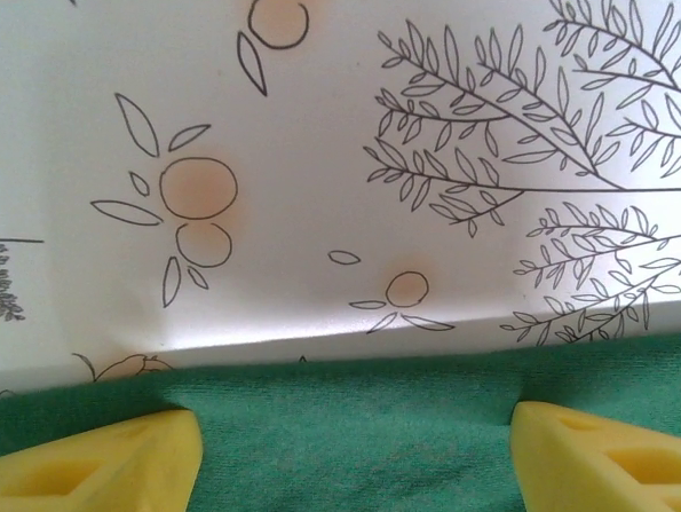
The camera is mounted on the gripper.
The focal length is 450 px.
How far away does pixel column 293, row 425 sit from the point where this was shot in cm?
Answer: 9.5 cm
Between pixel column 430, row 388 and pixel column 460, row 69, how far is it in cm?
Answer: 6.3 cm
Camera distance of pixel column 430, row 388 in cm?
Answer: 9.4 cm
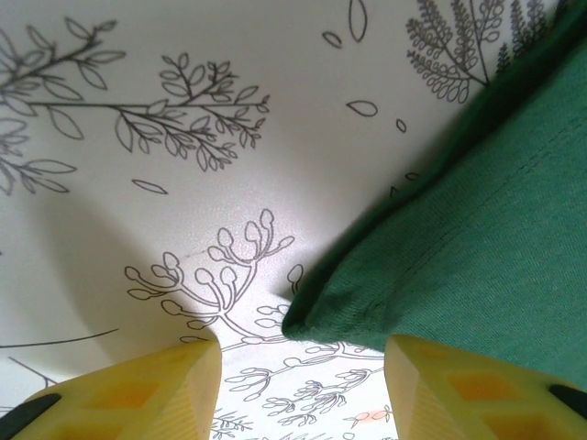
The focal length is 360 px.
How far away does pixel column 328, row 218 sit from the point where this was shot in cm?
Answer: 7.5 cm
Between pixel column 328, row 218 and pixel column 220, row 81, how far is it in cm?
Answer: 3.5 cm
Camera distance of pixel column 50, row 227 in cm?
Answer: 6.0 cm
